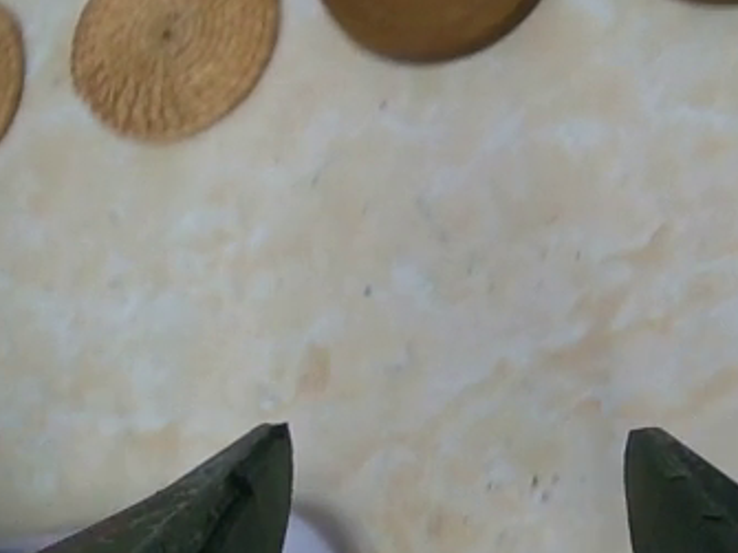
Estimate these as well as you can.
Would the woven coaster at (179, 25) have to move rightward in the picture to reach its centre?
yes
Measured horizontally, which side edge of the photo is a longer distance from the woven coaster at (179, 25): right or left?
right
